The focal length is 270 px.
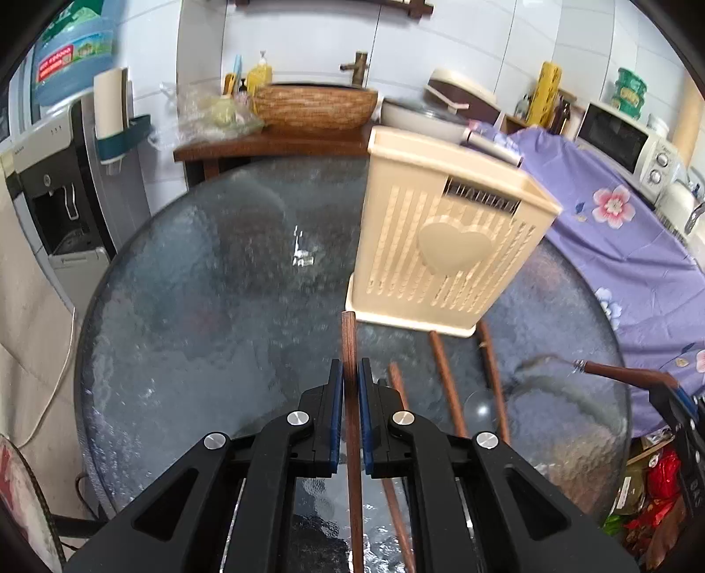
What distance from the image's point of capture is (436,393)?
0.210m

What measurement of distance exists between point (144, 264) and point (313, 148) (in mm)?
521

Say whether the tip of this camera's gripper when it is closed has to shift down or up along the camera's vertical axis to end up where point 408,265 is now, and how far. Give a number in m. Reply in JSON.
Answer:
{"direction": "up", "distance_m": 0.058}

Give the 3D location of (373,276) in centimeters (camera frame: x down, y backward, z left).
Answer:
(-1.6, -21.3, -1.7)

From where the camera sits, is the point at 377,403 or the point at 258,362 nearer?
the point at 377,403

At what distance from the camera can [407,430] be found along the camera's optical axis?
7.2cm

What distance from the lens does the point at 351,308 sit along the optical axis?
25.3 centimetres

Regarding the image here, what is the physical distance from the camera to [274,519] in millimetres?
41

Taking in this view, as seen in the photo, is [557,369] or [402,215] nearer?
[402,215]

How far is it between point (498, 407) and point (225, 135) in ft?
2.706

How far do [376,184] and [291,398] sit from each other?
16.2cm

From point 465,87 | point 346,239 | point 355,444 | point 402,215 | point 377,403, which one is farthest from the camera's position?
point 465,87

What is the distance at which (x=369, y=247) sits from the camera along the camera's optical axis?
0.630 ft

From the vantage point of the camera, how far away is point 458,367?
0.752 ft

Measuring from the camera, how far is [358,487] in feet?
0.361

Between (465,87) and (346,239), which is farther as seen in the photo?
(465,87)

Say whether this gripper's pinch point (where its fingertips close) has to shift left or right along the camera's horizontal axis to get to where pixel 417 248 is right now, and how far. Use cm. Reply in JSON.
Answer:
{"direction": "right", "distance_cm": 4.7}

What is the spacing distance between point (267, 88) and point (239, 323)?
2.209 feet

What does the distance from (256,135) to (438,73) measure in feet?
2.291

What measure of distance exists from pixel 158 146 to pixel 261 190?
460 millimetres

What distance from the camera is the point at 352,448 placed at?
0.382 feet

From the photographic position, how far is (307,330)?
237 millimetres

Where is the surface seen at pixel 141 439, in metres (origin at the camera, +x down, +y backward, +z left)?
(0.111, -0.140, 0.164)

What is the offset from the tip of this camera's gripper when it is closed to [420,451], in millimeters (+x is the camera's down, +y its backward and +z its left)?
(8, 67, -19)

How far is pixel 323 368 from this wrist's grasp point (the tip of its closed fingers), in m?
0.090

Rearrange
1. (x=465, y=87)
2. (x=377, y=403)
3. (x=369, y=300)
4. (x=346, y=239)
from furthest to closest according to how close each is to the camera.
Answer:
(x=465, y=87), (x=346, y=239), (x=369, y=300), (x=377, y=403)

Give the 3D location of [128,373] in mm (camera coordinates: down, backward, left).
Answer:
(68, -172, 200)
